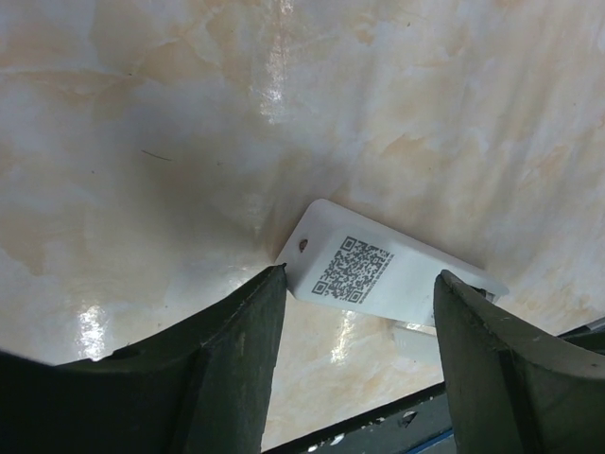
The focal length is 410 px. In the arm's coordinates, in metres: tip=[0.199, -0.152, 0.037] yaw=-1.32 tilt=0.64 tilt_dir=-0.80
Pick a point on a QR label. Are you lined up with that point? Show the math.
QR label: pixel (353, 270)
Where the gripper would land if it went straight down: (346, 270)
Error right in the image ≈ 0.003 m
Error up in the image ≈ -0.002 m
Image right, in the arm's axes = (cos(yaw), sin(yaw)) = (cos(-1.32), sin(-1.32)) = (0.248, -0.969)
Image up, in the arm's axes = (-sin(yaw), cos(yaw)) = (0.969, 0.248)
Move = error right × image right + error up × image up = 0.003 × (0.248, -0.969) + (-0.002) × (0.969, 0.248) = (-0.001, -0.003) m
Target = tip + move = (0.199, -0.152) + (-0.001, -0.003) = (0.198, -0.155) m
Length of the move = √((-0.001)² + (-0.003)²) = 0.003 m
Lined up (within 0.02 m)? 0.003 < 0.02, so yes
